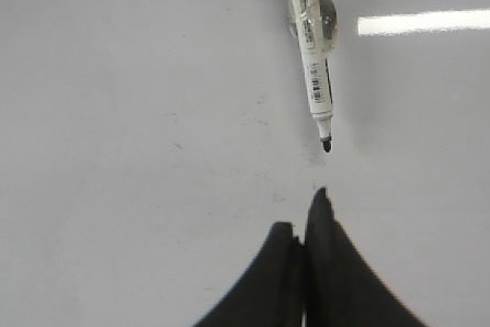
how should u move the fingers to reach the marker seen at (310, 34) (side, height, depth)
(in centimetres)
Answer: 0.4 right, 1.8 up and 22.1 forward
